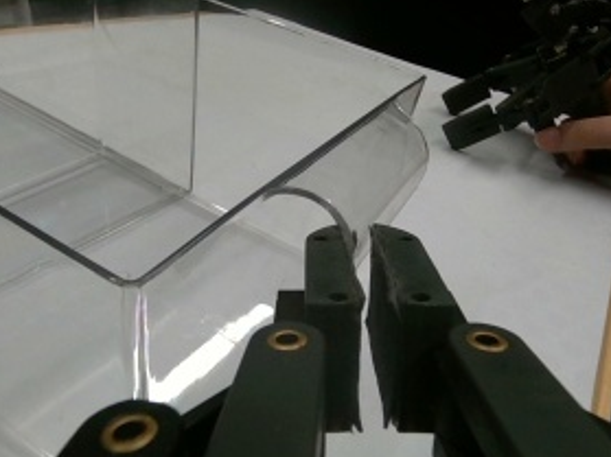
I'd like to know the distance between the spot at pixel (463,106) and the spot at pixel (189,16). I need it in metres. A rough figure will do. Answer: 0.31
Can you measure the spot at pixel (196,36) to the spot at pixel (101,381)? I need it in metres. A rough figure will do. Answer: 0.15
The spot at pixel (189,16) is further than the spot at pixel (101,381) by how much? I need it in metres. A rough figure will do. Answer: 0.04
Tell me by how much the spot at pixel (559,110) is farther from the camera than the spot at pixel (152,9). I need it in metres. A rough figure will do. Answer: 0.13
